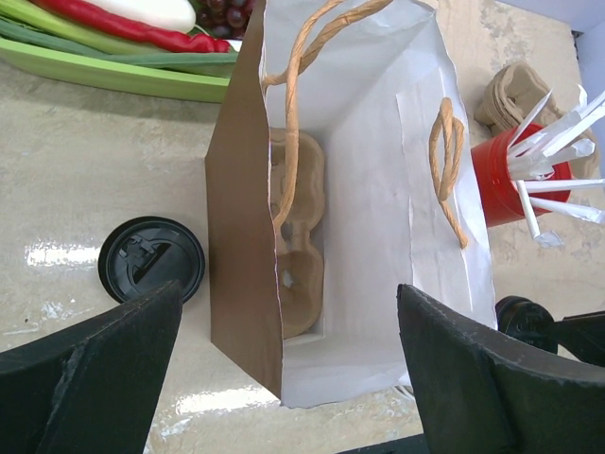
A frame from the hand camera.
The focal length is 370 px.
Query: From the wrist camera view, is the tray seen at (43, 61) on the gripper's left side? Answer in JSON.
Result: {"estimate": true}
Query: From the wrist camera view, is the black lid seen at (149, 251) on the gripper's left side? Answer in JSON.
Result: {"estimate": true}
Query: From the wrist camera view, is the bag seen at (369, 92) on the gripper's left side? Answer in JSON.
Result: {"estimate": false}
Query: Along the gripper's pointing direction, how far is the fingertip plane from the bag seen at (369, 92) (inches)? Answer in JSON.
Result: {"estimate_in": 7.9}
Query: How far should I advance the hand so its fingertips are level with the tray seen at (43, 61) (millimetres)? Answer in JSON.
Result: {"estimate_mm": 250}
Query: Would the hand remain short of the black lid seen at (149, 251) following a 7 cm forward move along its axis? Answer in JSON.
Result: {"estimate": true}
